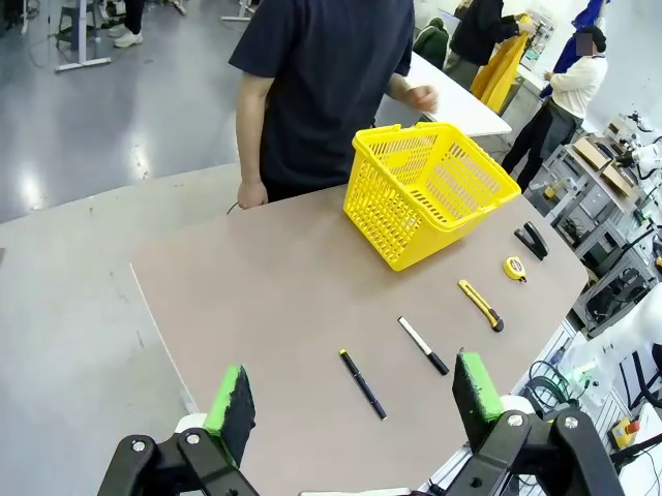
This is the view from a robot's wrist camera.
### Depth reading at the thin black pen located at column 363, row 383 in cm? Leave out the unit.
58

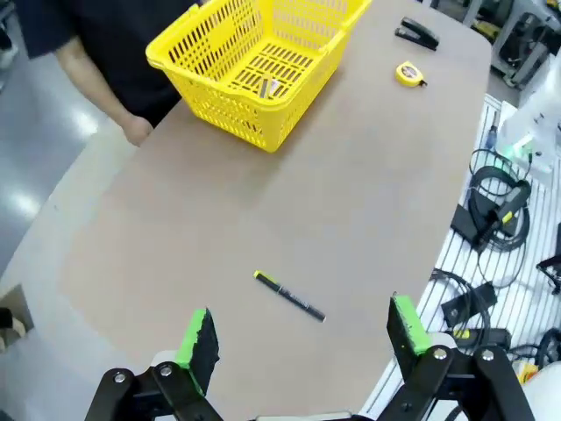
### Depth reading at the surface at column 267, row 162 in cm? Leave out the unit.
57

